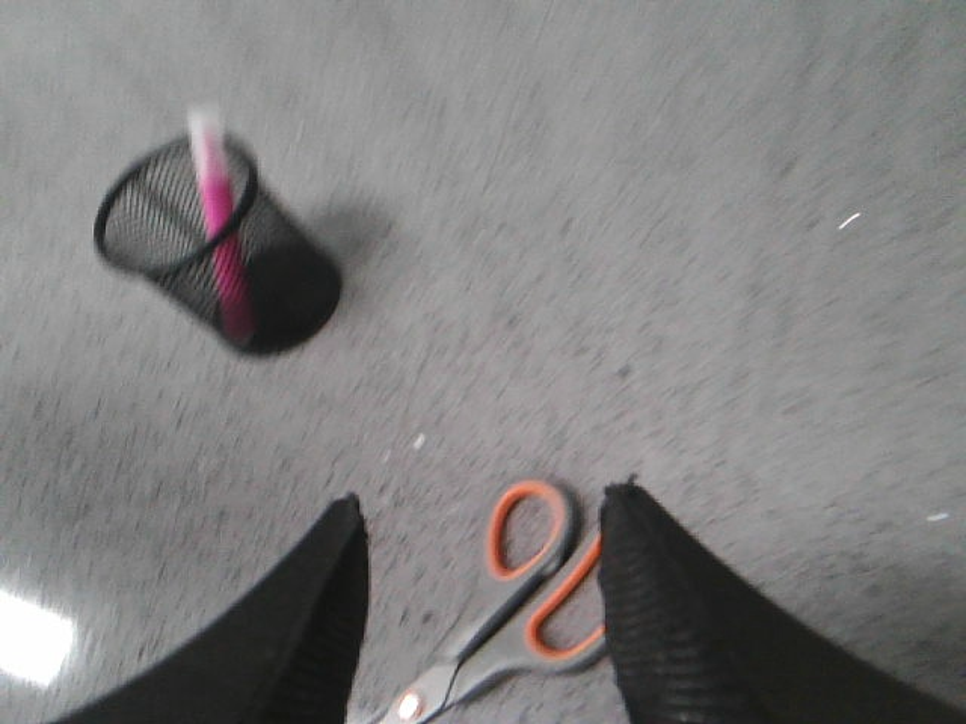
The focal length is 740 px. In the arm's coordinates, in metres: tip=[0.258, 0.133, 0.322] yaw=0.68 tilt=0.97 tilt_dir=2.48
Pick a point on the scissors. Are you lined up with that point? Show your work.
Scissors: pixel (494, 641)
Where the gripper would land if it went straight down: (666, 702)
Error right in the picture ≈ -0.063 m
Error up in the picture ≈ 0.025 m
Picture right, in the arm's axes = (cos(yaw), sin(yaw)) = (cos(0.68), sin(0.68)) = (0.778, 0.629)
Picture up, in the arm's axes = (-sin(yaw), cos(yaw)) = (-0.629, 0.778)
Move = error right × picture right + error up × picture up = -0.063 × (0.778, 0.629) + 0.025 × (-0.629, 0.778) = (-0.065, -0.020) m
Goal = tip + move = (0.258, 0.133) + (-0.065, -0.020) = (0.193, 0.113) m
Length of the move = √((-0.065)² + (-0.020)²) = 0.068 m
Lined up (within 0.02 m)? 0.068 ≥ 0.02, so no
